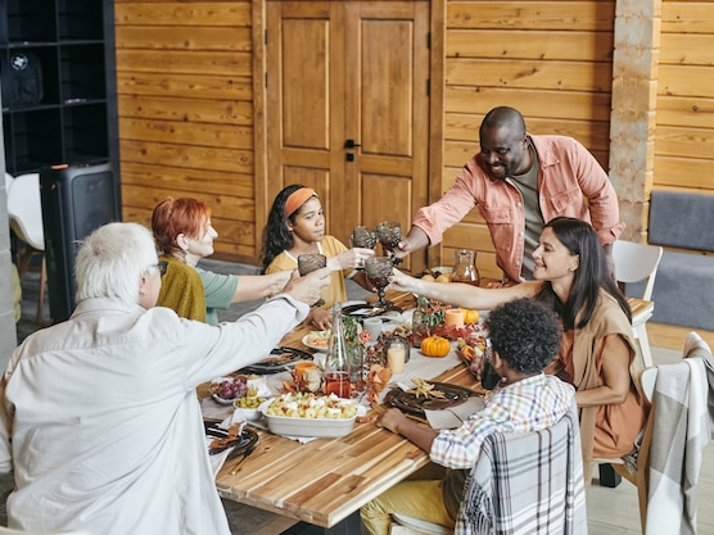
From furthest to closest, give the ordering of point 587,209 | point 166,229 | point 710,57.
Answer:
1. point 710,57
2. point 587,209
3. point 166,229

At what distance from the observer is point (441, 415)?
3.18m

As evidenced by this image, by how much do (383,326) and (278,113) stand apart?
414 cm

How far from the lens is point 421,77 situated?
729 centimetres

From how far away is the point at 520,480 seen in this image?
283 centimetres

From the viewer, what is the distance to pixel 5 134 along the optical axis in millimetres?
8231

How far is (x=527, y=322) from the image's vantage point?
2.95m

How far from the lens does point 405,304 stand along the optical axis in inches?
178

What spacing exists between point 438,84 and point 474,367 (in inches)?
153

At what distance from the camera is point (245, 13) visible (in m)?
7.98

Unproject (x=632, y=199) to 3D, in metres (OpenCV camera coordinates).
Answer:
(1.58, -0.39, 6.51)

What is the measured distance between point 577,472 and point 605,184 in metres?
2.10

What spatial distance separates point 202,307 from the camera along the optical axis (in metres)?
3.83

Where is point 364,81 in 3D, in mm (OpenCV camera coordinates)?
(47, -1246, 7560)

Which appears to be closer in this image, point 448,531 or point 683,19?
point 448,531

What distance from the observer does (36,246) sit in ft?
23.1

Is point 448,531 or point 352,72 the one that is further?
point 352,72

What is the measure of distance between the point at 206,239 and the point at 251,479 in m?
1.36

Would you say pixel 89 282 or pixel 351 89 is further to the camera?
pixel 351 89

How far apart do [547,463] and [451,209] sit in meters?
2.05

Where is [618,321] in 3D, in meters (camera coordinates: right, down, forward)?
(0.80, 0.17, 3.48)

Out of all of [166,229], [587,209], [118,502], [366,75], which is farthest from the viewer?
[366,75]

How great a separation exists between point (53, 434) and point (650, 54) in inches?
182
